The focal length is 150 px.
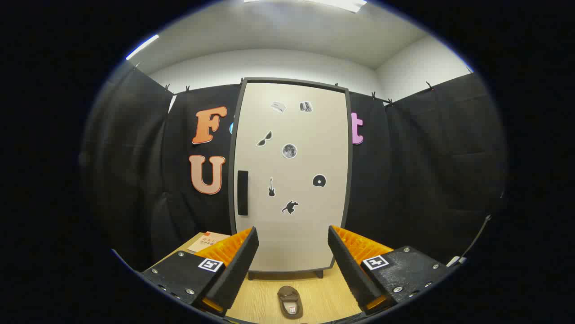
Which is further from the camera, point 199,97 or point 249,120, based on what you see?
point 199,97

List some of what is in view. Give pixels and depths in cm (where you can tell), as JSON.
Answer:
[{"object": "dark vertical handle", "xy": [242, 192], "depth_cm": 37.7}, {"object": "flat cardboard box", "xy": [207, 241]}, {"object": "wooden floor", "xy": [323, 297]}, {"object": "brown shoe", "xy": [290, 302]}, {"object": "shoe cabinet", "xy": [291, 180], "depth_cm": 41.5}, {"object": "cable", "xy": [476, 238]}]

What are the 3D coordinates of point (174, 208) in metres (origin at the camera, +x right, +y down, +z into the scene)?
(-0.916, 0.361, 0.844)

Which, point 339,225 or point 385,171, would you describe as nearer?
point 339,225

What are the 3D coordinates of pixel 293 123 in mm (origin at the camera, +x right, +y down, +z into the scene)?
(5, -147, 414)

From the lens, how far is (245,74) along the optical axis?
1.04m

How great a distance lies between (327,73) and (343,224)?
59.17 inches

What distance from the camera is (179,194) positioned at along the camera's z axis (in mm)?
860

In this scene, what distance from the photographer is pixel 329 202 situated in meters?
0.43

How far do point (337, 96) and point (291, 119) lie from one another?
19.2 centimetres

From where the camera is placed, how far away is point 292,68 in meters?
1.11

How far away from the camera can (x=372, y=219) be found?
3.242 feet

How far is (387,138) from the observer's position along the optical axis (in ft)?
3.44

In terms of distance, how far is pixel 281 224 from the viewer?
1.355ft

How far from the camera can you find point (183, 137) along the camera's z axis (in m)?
0.88

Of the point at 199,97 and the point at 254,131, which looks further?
the point at 199,97

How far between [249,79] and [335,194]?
0.51m

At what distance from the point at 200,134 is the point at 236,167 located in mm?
753
